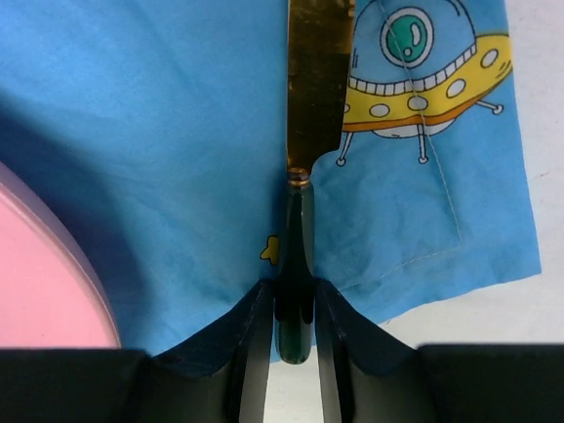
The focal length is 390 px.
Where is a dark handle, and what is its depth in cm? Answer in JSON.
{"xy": [294, 306], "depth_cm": 13.9}
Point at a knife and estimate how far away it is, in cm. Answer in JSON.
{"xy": [320, 23], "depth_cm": 9.1}
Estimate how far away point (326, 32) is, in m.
0.092
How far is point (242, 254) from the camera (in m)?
0.135
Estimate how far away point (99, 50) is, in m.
0.091
